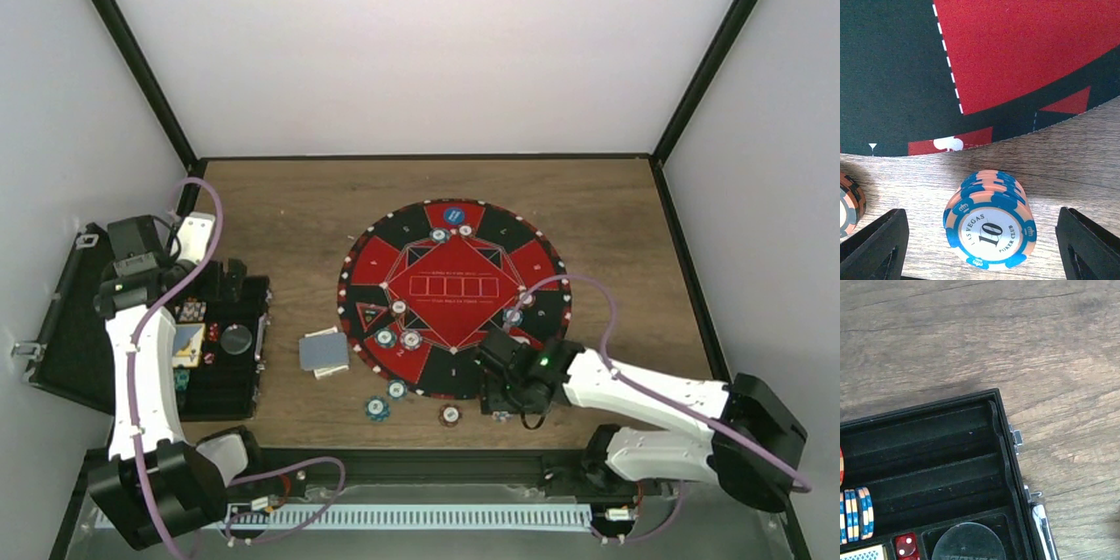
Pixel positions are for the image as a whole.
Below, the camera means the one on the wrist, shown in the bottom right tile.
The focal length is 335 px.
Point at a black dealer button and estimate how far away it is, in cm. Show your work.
Position in the image: (969, 559)
Opposite edges: (932, 554), (1006, 554)
Size in pixels = 1006 - 932 = 74 px
Physical size ≈ 6.0 cm
Depth = focal length * physical size / size in pixels = 335 * 6.0 / 74 = 27.2 cm
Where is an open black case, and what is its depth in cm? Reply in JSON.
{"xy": [965, 459], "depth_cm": 29.6}
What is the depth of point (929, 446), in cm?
29.9
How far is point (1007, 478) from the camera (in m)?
0.26
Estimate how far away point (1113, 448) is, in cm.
30.4
